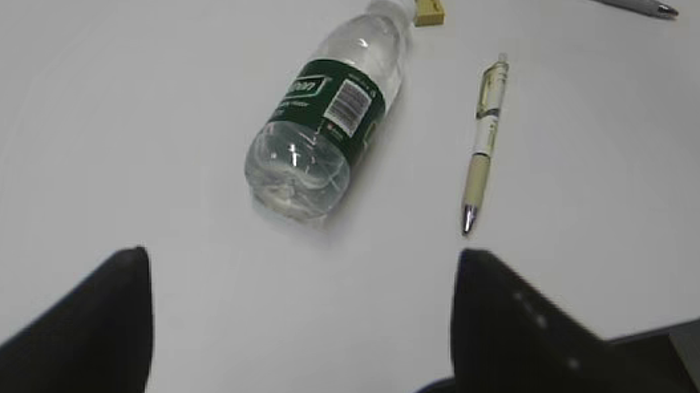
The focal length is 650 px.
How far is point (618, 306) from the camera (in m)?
0.36
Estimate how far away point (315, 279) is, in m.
0.36
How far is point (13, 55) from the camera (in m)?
0.45
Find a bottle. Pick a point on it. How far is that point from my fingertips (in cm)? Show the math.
Where the fingertips would meet: at (300, 313), depth: about 12.0 cm
Bottle: at (324, 118), depth: about 35.6 cm
Ahead = object depth - fingertip depth = 35.6 - 12.0 = 23.6 cm
Right of the fingertips: about 1.9 cm
Down from the fingertips: about -3.6 cm
Total distance = sqrt(ahead^2 + right^2 + down^2) = sqrt(23.6^2 + 1.9^2 + (-3.6)^2) = 23.9 cm
